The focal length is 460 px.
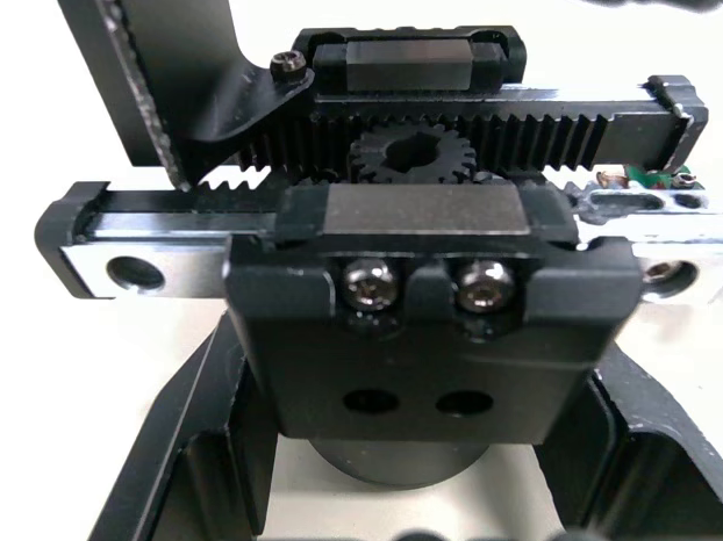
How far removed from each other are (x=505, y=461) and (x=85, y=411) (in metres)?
0.086

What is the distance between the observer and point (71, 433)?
91 mm

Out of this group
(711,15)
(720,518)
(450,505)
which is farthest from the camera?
(711,15)

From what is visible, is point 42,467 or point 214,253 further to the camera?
point 42,467

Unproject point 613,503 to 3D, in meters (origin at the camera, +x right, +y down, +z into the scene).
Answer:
(0.035, 0.032, 0.062)

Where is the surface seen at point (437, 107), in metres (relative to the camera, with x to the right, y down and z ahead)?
(0.011, -0.023, 0.064)

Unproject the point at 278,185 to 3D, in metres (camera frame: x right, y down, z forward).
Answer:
(-0.011, -0.012, 0.062)

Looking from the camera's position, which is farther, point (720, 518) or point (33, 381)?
point (33, 381)

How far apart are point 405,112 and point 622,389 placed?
0.160ft

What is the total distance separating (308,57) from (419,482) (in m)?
0.073

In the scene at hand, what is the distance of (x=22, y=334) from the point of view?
10.7 centimetres

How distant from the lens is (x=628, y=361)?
67 mm

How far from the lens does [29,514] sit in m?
0.082

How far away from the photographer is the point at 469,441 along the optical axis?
6.1 cm

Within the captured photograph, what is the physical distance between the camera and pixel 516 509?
0.268 ft

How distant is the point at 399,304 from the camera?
4.9cm

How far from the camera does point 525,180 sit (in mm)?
68

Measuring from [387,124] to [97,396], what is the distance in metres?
0.084

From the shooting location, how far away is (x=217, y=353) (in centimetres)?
6.6

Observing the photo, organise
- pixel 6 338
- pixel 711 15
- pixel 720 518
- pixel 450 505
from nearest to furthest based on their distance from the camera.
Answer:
pixel 720 518, pixel 450 505, pixel 6 338, pixel 711 15

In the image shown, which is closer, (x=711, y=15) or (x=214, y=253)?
(x=214, y=253)

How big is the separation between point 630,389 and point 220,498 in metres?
0.058

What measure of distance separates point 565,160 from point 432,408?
0.139 ft
